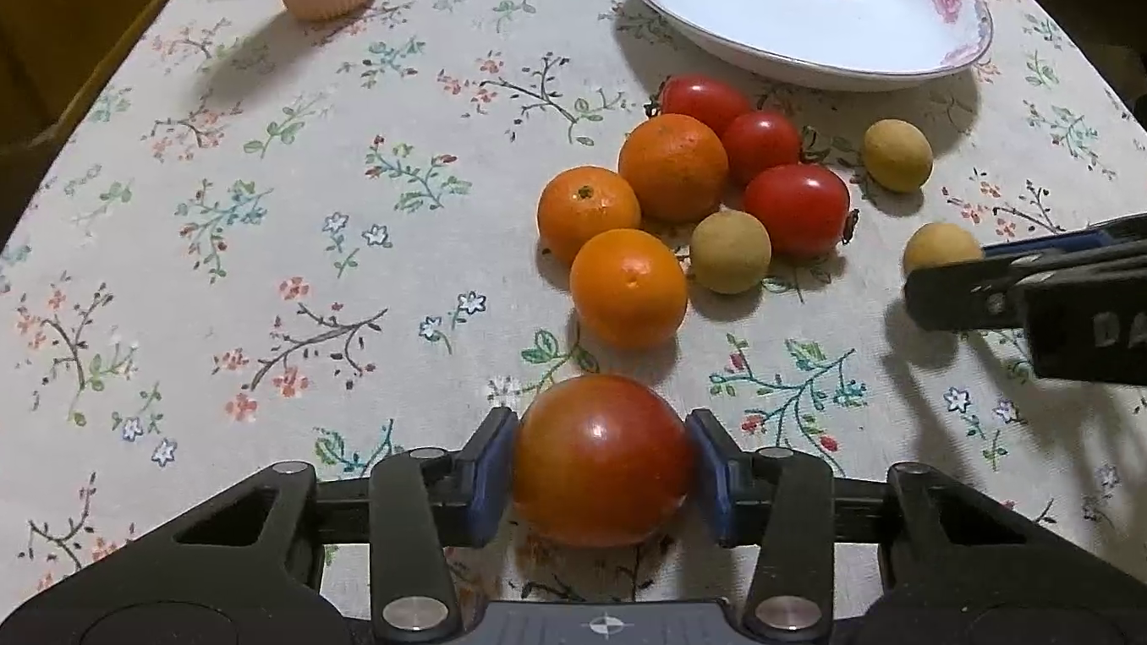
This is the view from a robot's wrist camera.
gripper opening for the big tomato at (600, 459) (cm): 4
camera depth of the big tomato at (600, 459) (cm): 12
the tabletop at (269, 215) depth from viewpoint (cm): 22
